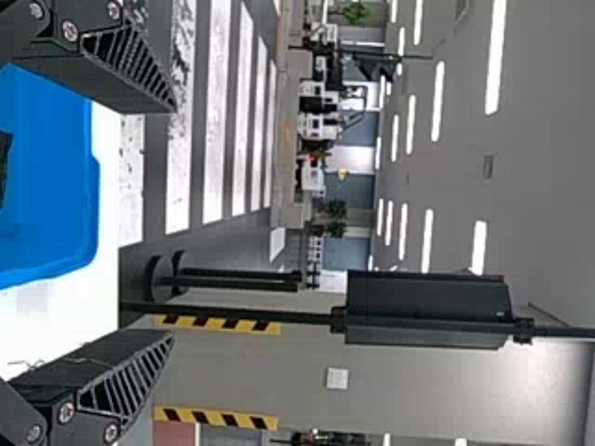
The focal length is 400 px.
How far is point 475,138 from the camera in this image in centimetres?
473.9

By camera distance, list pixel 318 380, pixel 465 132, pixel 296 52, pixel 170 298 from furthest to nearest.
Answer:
pixel 296 52 > pixel 465 132 > pixel 170 298 > pixel 318 380

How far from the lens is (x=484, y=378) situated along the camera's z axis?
239.4cm

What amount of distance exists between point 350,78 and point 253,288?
361.29 inches

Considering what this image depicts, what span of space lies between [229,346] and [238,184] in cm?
233.4

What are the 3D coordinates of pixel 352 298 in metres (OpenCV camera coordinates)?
(0.239, 0.326, 1.734)

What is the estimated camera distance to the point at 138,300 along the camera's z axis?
7.780 feet

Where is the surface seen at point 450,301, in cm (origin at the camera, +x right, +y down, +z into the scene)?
(66.6, 34.4, 171.0)

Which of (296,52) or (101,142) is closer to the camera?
(101,142)

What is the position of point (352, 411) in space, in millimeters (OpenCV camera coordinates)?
(344, 1177, 2485)

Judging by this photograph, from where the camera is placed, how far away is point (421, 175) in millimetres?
7586

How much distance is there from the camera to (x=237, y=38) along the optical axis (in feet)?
13.281

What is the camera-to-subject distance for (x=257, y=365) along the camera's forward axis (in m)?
2.519

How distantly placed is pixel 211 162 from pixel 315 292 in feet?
4.697

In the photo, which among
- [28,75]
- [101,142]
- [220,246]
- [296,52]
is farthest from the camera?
[296,52]

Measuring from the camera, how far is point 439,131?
20.936 feet

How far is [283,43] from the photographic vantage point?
643.0 centimetres

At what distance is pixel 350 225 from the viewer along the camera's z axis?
11.184 m

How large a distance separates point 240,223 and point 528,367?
330.9 cm

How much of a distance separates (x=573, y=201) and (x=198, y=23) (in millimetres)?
2895

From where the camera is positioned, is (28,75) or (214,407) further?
(214,407)

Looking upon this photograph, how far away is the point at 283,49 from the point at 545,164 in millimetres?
4650

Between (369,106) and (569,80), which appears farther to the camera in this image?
(369,106)
